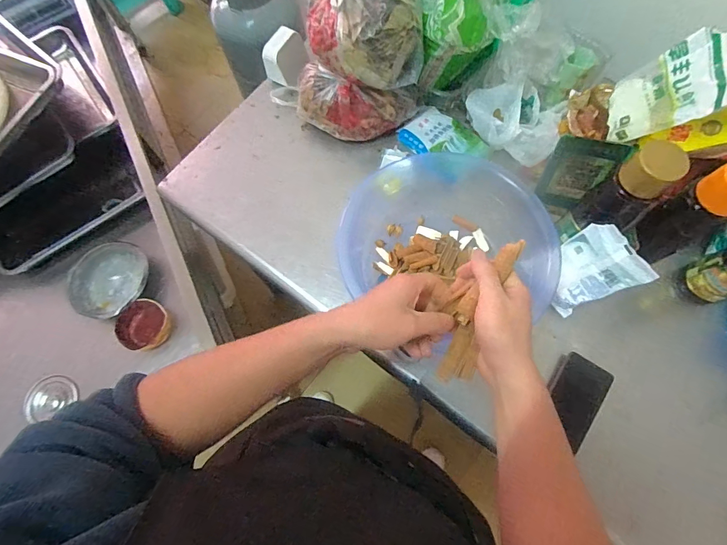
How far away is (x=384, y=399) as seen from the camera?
1.278m

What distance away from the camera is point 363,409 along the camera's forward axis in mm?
1279

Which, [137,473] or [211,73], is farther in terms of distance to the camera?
[211,73]

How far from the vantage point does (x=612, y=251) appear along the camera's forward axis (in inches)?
22.04

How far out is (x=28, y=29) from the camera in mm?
783

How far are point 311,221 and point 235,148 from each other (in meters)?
0.197

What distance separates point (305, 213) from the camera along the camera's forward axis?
0.746 m

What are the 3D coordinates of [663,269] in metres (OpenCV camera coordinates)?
(0.515, -0.004, 0.684)

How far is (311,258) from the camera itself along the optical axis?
0.745 metres

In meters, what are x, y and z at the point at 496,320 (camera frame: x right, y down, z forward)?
(0.125, 0.045, 0.375)

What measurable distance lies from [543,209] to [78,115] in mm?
874

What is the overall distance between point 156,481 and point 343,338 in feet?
0.627

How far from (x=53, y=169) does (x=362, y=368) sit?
94.4 centimetres

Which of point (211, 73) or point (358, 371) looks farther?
point (211, 73)

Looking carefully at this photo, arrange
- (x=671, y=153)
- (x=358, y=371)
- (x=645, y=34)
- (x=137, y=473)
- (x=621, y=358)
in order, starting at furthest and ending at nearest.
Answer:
(x=358, y=371) > (x=645, y=34) > (x=621, y=358) > (x=671, y=153) > (x=137, y=473)

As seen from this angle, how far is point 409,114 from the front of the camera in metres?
0.749

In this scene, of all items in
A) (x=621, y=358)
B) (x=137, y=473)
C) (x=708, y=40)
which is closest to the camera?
(x=137, y=473)

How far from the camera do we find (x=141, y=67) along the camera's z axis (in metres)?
1.180

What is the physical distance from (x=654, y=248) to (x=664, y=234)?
0.082ft

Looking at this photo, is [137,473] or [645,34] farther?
[645,34]

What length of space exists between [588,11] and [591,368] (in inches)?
30.21

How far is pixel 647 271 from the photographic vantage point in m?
0.543

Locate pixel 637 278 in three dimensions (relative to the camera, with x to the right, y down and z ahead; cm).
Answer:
(38.0, 0.9, 55.4)
